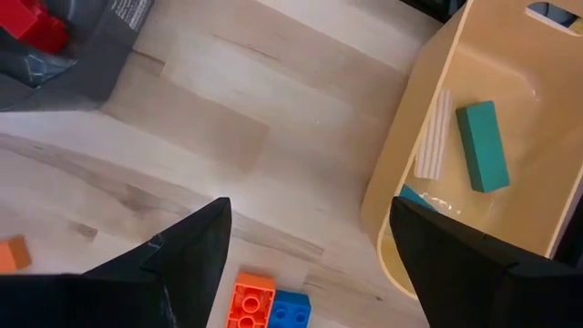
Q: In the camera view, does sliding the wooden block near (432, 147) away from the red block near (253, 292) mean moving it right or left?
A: Right.
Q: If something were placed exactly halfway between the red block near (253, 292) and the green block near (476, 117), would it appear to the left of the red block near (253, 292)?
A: No.
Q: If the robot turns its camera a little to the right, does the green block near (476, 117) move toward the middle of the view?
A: Yes.
